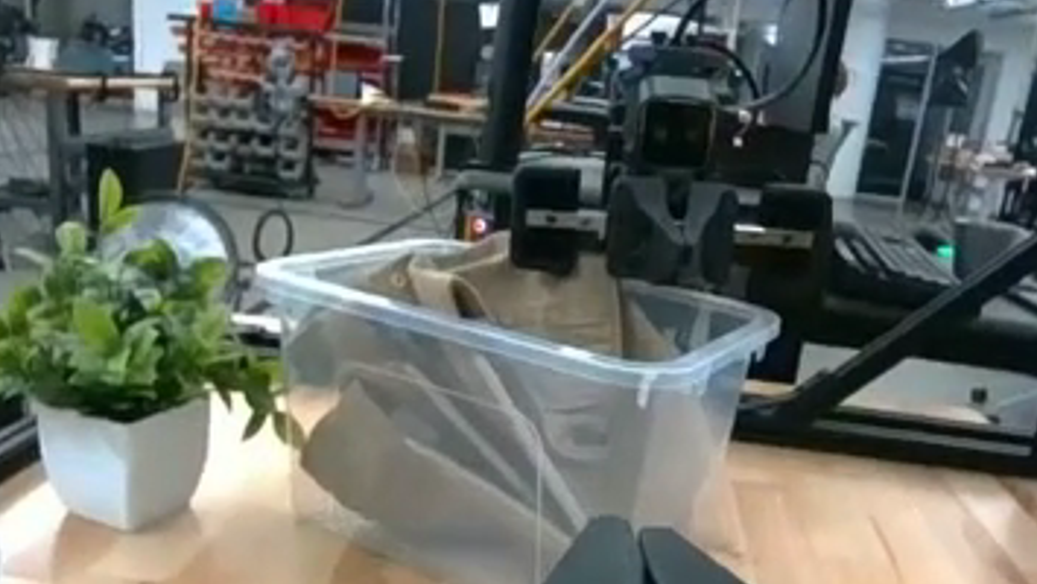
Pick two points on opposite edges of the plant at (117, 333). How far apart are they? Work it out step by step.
Actual span ≈ 9.7 cm
Edge pixels: (100, 415), (136, 249)
Apparent span = √((136 - 100)² + (415 - 249)²) = 170 px
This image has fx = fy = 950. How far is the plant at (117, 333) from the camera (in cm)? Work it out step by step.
Depth = focal length × actual span / apparent span = 950 × 9.7 / 170 = 54.2 cm
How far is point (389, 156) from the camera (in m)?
4.686
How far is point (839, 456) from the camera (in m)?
0.912
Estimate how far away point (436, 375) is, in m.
0.516
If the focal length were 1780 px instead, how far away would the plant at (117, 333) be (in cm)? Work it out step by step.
Depth = focal length × actual span / apparent span = 1780 × 9.7 / 170 = 101.6 cm
